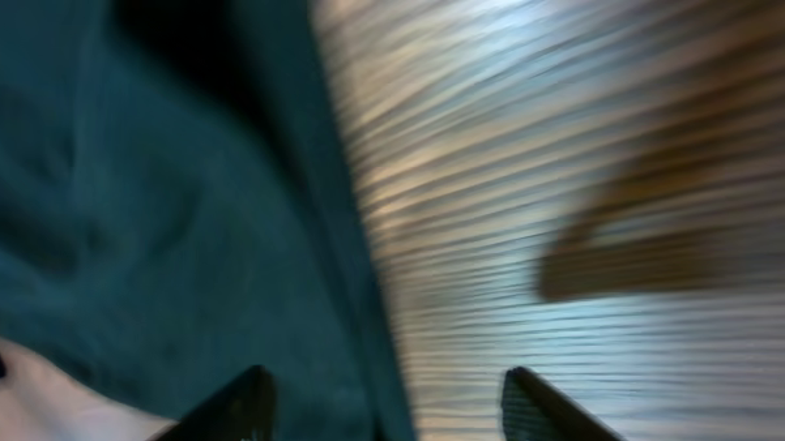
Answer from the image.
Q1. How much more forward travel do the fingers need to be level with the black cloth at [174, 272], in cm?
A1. around 7.9 cm

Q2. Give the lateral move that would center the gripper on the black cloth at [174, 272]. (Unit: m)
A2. left by 0.088 m

